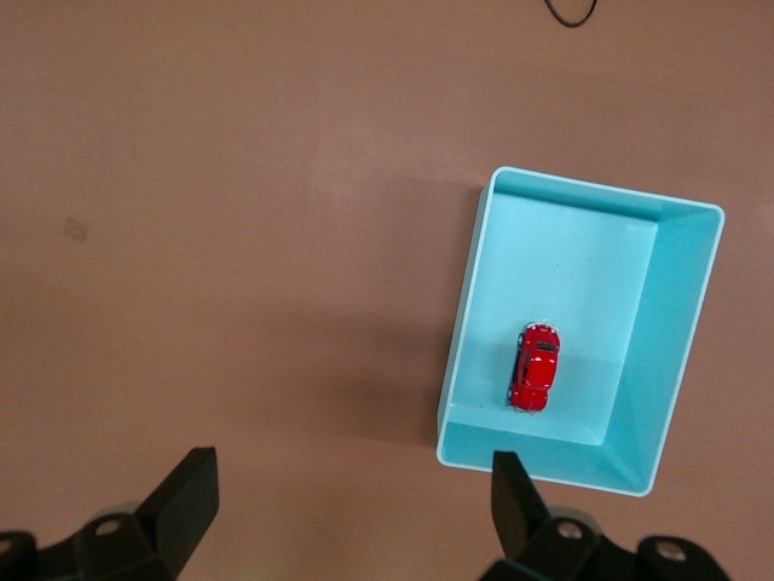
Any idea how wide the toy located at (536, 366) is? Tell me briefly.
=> 1.8 in
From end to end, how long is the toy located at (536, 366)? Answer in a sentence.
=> My estimate is 4.3 in.
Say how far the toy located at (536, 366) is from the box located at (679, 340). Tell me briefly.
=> roughly 5.9 in
